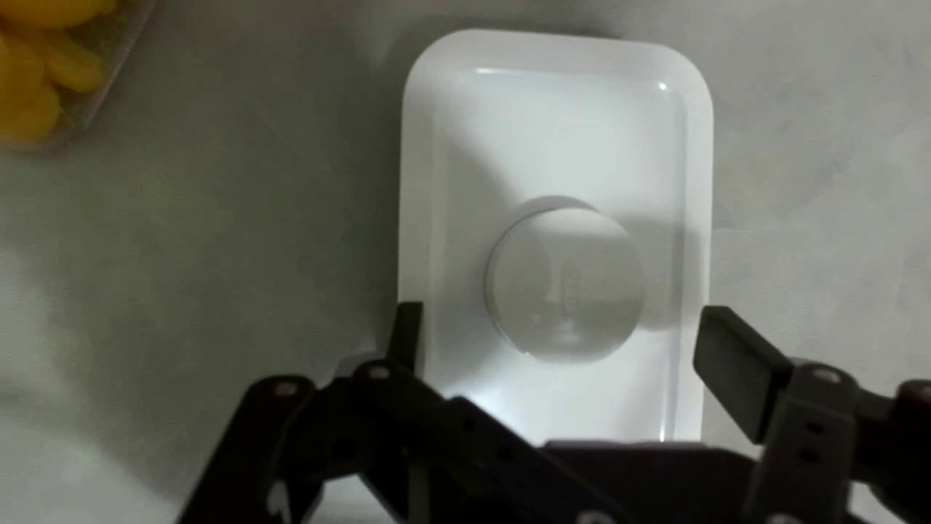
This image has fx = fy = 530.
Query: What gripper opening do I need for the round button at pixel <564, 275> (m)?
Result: Around 0.050 metres
